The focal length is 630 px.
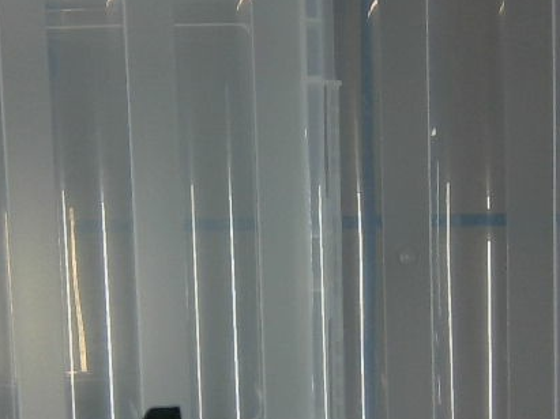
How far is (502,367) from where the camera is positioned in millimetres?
319

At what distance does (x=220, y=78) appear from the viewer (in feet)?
1.020

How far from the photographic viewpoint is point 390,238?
31.6cm

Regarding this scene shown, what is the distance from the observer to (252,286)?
322 millimetres

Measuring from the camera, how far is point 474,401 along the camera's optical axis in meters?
0.322

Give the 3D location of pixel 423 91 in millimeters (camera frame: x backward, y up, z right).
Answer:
(-307, 59, 71)

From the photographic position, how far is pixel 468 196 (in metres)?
0.311

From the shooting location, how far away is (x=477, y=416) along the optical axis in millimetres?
323

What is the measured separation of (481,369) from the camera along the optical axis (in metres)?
0.320

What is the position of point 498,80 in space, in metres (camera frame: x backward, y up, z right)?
(-0.304, 0.064, 0.108)

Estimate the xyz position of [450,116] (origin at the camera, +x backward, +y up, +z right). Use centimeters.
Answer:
(-30.8, 4.7, 8.5)

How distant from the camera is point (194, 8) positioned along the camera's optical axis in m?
0.308
